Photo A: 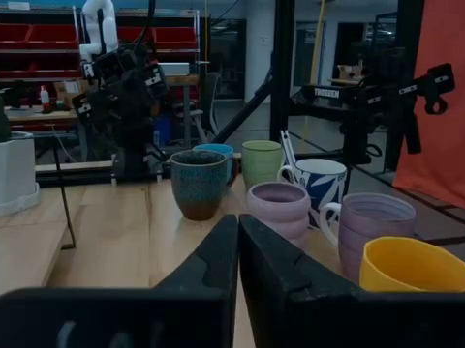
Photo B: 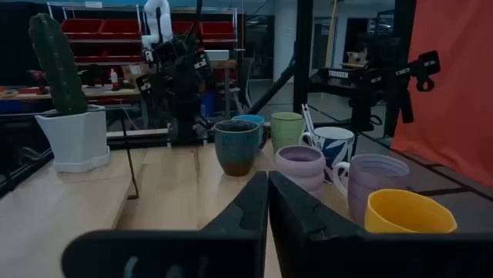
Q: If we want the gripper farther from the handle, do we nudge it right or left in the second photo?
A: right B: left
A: B
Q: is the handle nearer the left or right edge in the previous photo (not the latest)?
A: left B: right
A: B
